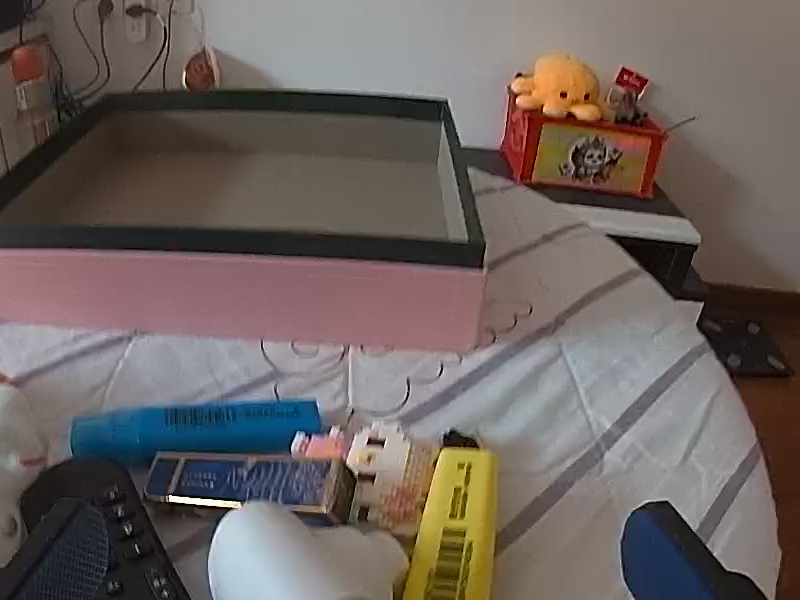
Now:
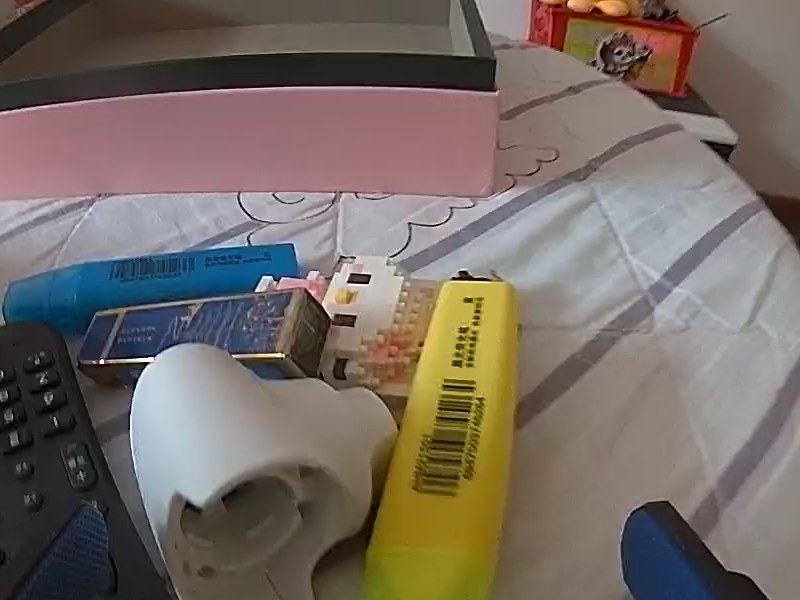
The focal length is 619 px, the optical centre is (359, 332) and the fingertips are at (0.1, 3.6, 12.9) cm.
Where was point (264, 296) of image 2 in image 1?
[307, 460]
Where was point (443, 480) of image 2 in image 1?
out of view
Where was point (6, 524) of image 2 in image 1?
out of view
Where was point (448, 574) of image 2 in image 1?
out of view
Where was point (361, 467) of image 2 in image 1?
[386, 592]
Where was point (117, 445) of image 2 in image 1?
[186, 566]
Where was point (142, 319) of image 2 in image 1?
[202, 467]
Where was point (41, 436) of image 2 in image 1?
[125, 559]
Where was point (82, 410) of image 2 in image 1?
[155, 537]
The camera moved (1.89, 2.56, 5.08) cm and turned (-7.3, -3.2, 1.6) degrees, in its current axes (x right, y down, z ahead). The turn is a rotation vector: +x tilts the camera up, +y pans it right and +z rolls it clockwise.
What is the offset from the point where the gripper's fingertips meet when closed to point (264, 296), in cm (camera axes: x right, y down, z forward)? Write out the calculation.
Same point in image 1: (307, 460)
Lens distortion: small
Without the rotation = (307, 460) rotated by (7.3, 3.2, -1.6) degrees = (345, 380)
Shift in y = 380 − 296 = 84 px
Pixels from centre = 380 − 332 = 48 px
Depth = (focal length × move down − pixels from centre × move ahead) / shift = (619 × 2.56 − 48 × 5.08) / 84 = (1584.64 − 243.84) / 84 = 1340.8 / 84 = 16.0 cm
Right of the camera = (x − centre x) × depth / focal length = (264 − 359) × 16.0 / 619 = -2.5 cm
Down from the camera = (y − centre y) × depth / focal length = (296 − 332) × 16.0 / 619 = -0.9 cm
Offset = (right, down, depth) − fingertips = (-2.5, -0.9, 16.0) − (0.1, 3.6, 12.9) = (-2.6, -4.5, 3.1) cm
Between the fingers? no
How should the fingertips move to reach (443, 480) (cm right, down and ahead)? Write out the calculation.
Same point in image 1: out of view, so can't triangulate
Depth ≈ 12.6 cm
Right of the camera = (x − centre x) × depth / focal length = (443 − 359) × 12.6 / 619 = 1.7 cm
Down from the camera = (y − centre y) × depth / focal length = (480 − 332) × 12.6 / 619 = 3.0 cm
Offset = (right, down, depth) − fingertips = (1.7, 3.0, 12.6) − (0.1, 3.6, 12.9) = (1.6, -0.6, -0.3) cm
Between the fingers? yes
